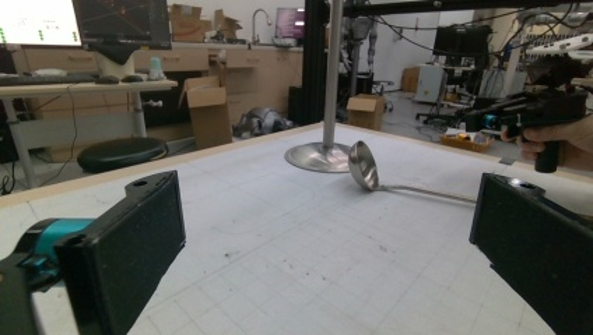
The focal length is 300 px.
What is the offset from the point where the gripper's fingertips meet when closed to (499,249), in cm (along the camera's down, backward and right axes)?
(1.4, 3.4, 4.4)

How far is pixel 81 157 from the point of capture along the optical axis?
1.073m

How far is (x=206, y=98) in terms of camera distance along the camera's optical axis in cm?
225.4

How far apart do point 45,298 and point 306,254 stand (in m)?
0.203

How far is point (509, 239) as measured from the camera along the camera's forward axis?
3.02 inches

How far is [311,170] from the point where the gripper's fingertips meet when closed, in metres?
0.363

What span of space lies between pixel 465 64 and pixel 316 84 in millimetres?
2958

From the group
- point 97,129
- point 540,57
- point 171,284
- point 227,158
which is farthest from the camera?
point 97,129

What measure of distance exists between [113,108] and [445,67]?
3739 millimetres

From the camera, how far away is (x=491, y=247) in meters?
0.083

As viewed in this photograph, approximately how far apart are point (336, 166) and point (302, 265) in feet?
0.798

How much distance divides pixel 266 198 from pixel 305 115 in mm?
1607

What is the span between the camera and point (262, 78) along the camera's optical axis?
3.159 m

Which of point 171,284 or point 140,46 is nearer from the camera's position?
point 171,284

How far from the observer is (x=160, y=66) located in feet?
5.379

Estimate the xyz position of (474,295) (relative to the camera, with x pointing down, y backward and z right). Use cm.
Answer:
(10.1, -23.9, 14.1)

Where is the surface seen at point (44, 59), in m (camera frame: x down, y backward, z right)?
(-0.648, -1.798, -1.509)

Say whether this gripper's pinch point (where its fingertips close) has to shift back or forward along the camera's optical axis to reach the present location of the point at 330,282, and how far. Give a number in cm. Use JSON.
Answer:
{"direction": "forward", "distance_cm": 13.4}

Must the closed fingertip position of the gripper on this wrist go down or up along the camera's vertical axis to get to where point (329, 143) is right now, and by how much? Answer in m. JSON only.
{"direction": "up", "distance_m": 0.051}

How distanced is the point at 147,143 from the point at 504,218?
4.352 feet

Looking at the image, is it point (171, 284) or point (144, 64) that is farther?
point (144, 64)

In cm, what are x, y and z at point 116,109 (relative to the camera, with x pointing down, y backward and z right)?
(-39.0, -202.0, -120.5)

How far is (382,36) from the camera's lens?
4.426m

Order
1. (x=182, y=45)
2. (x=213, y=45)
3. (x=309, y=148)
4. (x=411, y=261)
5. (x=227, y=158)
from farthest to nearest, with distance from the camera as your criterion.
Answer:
(x=213, y=45), (x=182, y=45), (x=309, y=148), (x=227, y=158), (x=411, y=261)

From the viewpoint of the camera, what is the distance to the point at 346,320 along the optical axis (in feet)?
0.698

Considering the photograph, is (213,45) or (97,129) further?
(213,45)

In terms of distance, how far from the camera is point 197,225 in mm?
320
